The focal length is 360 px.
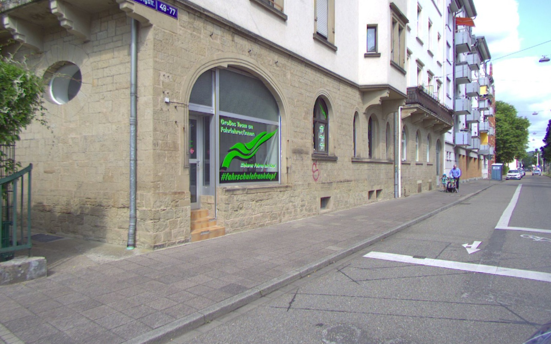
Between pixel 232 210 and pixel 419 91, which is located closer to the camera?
pixel 232 210

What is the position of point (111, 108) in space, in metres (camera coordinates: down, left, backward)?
(-1.17, 3.15, -6.65)

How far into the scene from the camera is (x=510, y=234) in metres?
8.75

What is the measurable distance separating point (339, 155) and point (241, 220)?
5695 mm

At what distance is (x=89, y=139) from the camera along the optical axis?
6.92 m

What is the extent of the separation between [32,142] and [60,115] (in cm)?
114

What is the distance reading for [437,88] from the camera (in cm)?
2649

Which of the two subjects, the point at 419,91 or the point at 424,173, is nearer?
the point at 419,91

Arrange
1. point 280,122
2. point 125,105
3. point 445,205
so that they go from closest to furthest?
point 125,105 → point 280,122 → point 445,205

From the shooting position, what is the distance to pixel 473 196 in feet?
69.8

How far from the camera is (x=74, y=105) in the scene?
707 cm

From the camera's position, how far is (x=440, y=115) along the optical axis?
76.1ft

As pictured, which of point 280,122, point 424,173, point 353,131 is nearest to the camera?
point 280,122

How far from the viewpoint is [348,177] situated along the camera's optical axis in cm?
1349

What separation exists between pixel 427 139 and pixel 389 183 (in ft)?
27.3

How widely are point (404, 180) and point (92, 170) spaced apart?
1642 cm

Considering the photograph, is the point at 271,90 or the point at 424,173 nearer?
the point at 271,90

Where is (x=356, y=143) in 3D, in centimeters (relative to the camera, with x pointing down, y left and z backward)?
(-111, -320, -1469)

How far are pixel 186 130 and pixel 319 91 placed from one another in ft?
19.2

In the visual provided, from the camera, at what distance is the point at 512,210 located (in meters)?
14.0

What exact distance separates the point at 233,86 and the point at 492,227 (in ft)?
24.4

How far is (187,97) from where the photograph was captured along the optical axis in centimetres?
690

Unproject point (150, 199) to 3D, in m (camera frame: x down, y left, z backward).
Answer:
(0.46, 2.22, -6.25)
